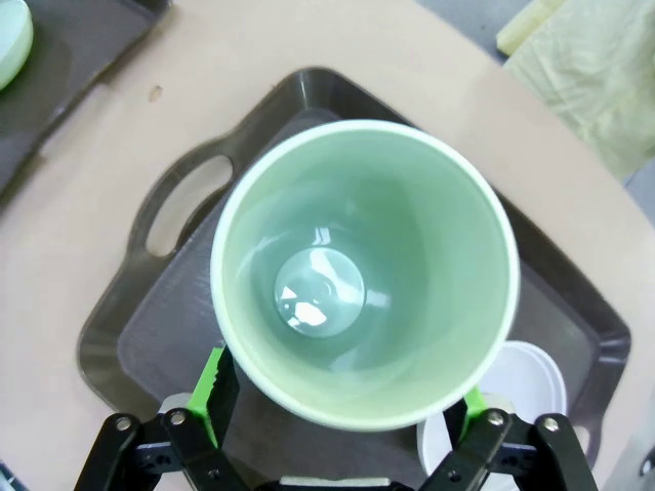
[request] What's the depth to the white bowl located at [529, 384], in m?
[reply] The camera is 0.233 m from the white bowl located at [529, 384].
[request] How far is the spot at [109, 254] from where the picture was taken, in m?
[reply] Its depth is about 0.246 m.
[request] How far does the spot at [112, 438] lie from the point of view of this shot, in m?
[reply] About 0.078 m from the camera.
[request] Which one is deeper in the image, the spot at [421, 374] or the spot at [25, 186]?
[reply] The spot at [25, 186] is further.
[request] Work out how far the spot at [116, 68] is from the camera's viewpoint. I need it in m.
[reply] I'd estimate 0.270 m.
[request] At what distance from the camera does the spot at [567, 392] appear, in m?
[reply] The spot at [567, 392] sits about 0.271 m away.
